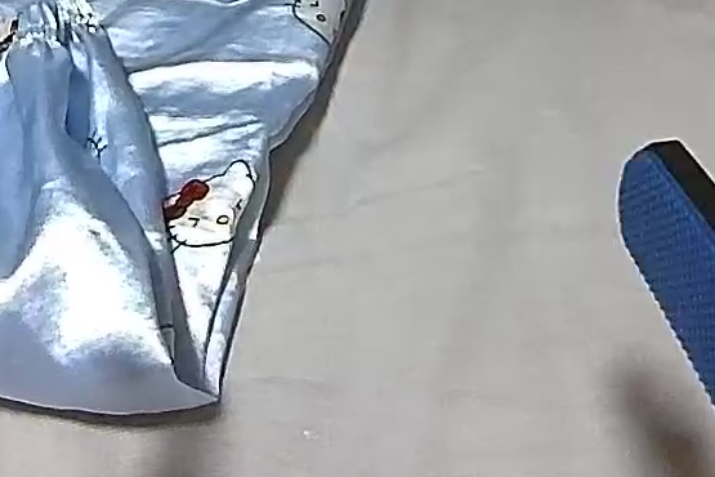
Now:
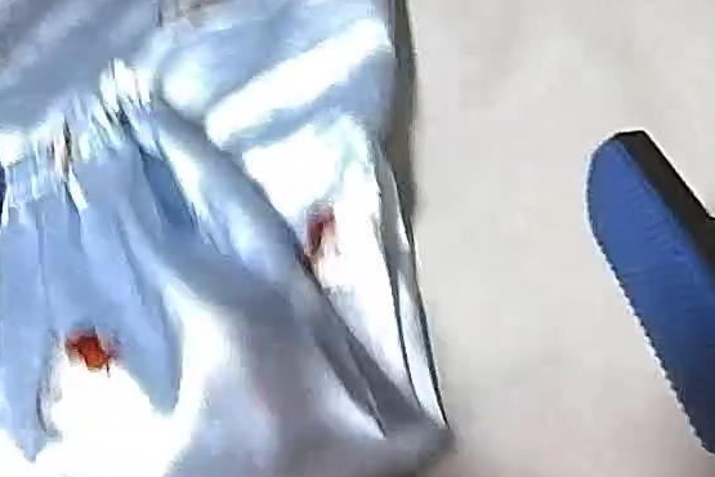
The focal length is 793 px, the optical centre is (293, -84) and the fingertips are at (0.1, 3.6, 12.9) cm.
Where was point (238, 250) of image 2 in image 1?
[118, 180]
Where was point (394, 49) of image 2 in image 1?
[317, 87]
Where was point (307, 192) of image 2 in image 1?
[193, 162]
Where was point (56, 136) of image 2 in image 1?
[2, 24]
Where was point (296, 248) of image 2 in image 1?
[165, 199]
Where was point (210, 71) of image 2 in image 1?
[157, 28]
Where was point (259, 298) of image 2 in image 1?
[119, 223]
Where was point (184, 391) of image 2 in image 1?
[24, 266]
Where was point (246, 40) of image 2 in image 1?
[198, 21]
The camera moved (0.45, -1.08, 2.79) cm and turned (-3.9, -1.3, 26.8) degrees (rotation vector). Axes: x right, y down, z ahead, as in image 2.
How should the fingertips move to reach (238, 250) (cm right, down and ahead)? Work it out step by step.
Match in image 1: (118, 180)
Lens distortion: large, but it mostly cancels out here
Corrected for the turn = (118, 180) rotated by (3.9, 1.3, -26.8) degrees = (262, 167)
Shift in y = 167 − 250 = -83 px
Pixels from centre = 167 − (-84) = 251 px
Depth = (focal length × move down − pixels from centre × move ahead) ÷ shift = (793 × (-1.08) − 251 × 2.79) ÷ (-83) = (-856.44 − 700.29) ÷ (-83) = -1556.73 ÷ (-83) = 18.8 cm
Right of the camera ≈ -1.4 cm
Down from the camera ≈ 8.5 cm
From the fingertips = (right, down, depth) − fingertips = (-1.4, 8.5, 18.8) − (0.1, 3.6, 12.9) = (-1.5, 4.9, 5.9) cm
Between the fingers? no
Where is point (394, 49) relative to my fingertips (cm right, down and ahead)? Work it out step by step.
Match in image 1: (317, 87)
Lens distortion: small
Corrected for the turn = (317, 87) rotated by (3.9, 1.3, -26.8) degrees = (396, 1)
Shift in y = 1 − 49 = -48 px
Pixels from centre = 1 − (-84) = 85 px
Depth = (focal length × move down − pixels from centre × move ahead) ÷ shift = (793 × (-1.08) − 85 × 2.79) ÷ (-48) = (-856.44 − 237.15) ÷ (-48) = -1093.59 ÷ (-48) = 22.8 cm
Right of the camera = (x − centre x) × depth ÷ focal length = (394 − 293) × 22.8 ÷ 793 = 2.9 cm
Down from the camera = (y − centre y) × depth ÷ focal length = (49 − (-84)) × 22.8 ÷ 793 = 3.8 cm
From the fingertips = (right, down, depth) − fingertips = (2.9, 3.8, 22.8) − (0.1, 3.6, 12.9) = (2.8, 0.2, 9.9) cm
Between the fingers? no
